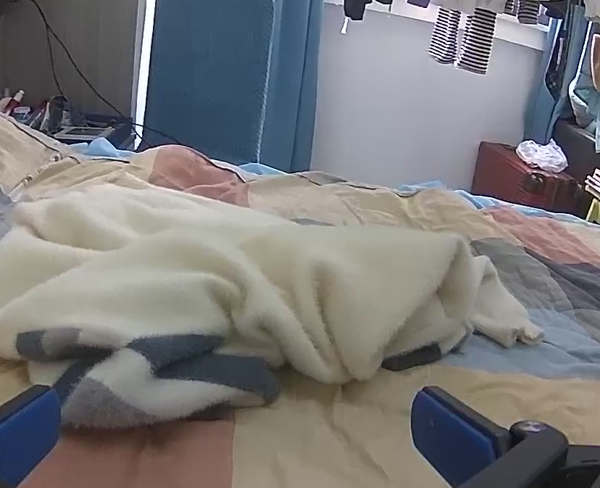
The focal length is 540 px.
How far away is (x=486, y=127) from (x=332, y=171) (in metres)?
0.830

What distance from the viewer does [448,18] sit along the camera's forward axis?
211.8 cm

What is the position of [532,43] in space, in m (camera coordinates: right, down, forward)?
(1.171, -0.985, 2.406)

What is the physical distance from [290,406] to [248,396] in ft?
0.144

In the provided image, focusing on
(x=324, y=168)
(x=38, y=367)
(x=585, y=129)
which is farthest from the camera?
(x=324, y=168)

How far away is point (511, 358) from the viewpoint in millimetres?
558

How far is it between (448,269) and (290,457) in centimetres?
23.0

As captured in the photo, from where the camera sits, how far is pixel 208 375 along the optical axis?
42.5 cm

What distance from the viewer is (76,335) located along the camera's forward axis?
1.315 feet

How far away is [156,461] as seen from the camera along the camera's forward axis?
378 mm

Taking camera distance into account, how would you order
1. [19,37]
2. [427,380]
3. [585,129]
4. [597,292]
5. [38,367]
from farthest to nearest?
[585,129] > [19,37] > [597,292] > [427,380] > [38,367]

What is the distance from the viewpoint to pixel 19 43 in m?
1.452

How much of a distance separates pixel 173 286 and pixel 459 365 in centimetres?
29.9

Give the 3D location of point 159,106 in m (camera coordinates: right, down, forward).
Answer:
(-0.424, -0.428, 1.610)

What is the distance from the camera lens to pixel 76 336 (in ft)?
1.314

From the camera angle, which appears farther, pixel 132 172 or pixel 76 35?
pixel 76 35

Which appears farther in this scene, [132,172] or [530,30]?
[530,30]

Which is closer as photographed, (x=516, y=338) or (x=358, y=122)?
(x=516, y=338)

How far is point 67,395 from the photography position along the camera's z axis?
0.377 m

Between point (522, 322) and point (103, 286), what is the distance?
1.532ft

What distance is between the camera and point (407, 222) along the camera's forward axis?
2.959 ft

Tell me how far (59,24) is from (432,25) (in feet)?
5.534

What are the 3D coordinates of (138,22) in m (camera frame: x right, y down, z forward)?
(-0.465, -0.666, 1.488)
